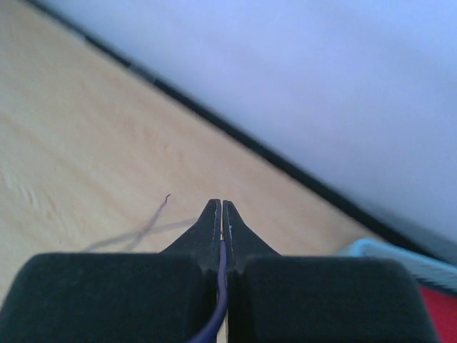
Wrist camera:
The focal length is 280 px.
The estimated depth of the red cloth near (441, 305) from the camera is 33.8 cm.
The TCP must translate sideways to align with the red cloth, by 26.3 cm to the right.
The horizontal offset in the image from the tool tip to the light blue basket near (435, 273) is 26.9 cm to the right.
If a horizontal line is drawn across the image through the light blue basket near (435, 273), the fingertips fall above it.
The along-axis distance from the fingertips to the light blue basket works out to 4.8 cm.
